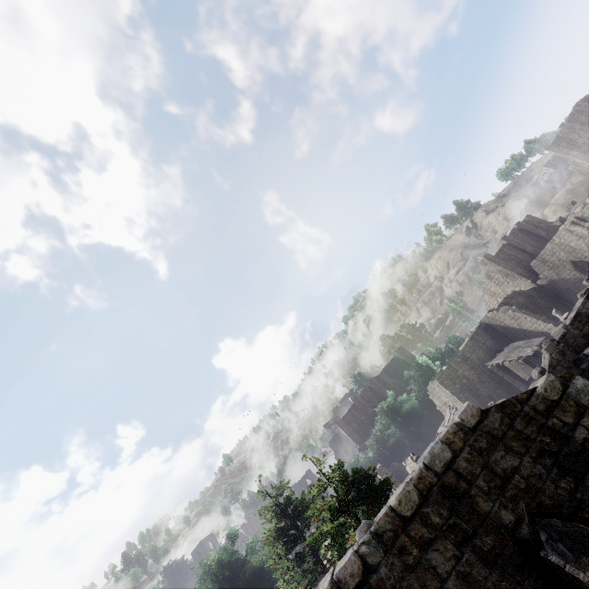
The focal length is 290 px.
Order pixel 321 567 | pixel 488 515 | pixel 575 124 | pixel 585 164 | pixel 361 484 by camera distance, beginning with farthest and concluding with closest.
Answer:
pixel 585 164 → pixel 575 124 → pixel 321 567 → pixel 361 484 → pixel 488 515

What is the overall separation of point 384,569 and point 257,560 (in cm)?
3435

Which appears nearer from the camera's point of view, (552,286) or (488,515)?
(488,515)

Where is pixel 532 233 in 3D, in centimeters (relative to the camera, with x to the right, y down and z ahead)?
(3496, -899, 4328)

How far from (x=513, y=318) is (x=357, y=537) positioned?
34.2 metres

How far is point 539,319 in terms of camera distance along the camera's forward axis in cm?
2984

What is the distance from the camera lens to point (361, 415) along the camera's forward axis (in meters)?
52.4

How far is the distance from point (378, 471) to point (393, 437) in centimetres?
701

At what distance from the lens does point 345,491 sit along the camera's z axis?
41.7 feet

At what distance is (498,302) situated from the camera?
144 ft

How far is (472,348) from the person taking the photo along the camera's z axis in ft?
112

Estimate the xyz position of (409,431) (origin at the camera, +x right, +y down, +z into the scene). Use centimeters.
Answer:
(1638, 1953, 4209)

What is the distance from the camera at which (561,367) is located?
42.5 ft

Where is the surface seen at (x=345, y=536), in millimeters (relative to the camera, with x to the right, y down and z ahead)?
(2121, 10030, 12227)

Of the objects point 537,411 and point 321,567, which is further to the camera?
point 321,567

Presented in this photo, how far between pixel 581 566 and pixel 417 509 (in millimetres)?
12947

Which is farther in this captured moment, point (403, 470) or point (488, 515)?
point (403, 470)

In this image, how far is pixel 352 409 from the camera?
5306 cm

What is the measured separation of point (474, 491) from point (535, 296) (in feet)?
135

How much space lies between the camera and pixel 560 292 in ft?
119

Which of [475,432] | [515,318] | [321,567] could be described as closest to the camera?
[475,432]

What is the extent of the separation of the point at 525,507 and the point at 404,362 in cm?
6146

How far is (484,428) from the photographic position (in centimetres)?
671
